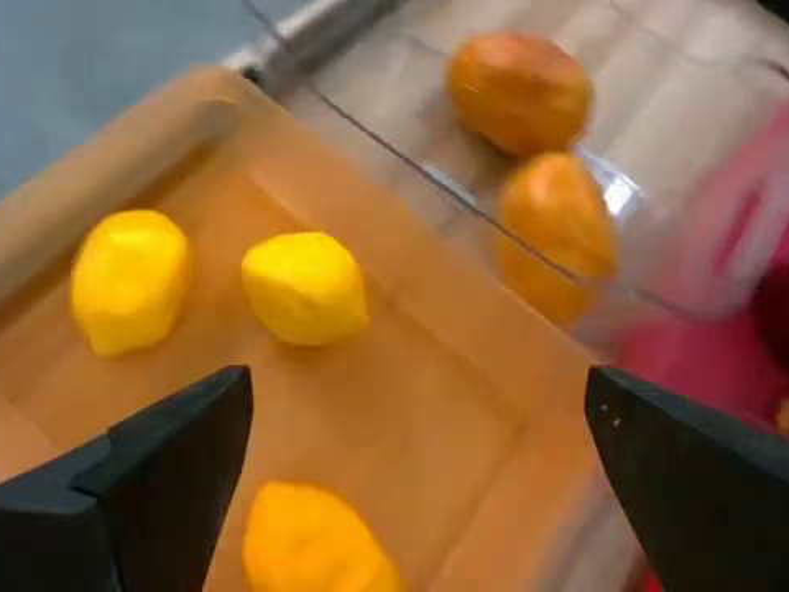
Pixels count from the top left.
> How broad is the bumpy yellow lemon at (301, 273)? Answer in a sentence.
The estimated width of the bumpy yellow lemon at (301, 273) is 5.4 centimeters.
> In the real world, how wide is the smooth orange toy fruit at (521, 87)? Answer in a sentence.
The smooth orange toy fruit at (521, 87) is roughly 8.5 centimeters across.
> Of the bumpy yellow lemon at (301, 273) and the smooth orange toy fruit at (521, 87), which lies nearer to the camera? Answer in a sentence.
In the comparison between the bumpy yellow lemon at (301, 273) and the smooth orange toy fruit at (521, 87), the closer to the camera is the bumpy yellow lemon.
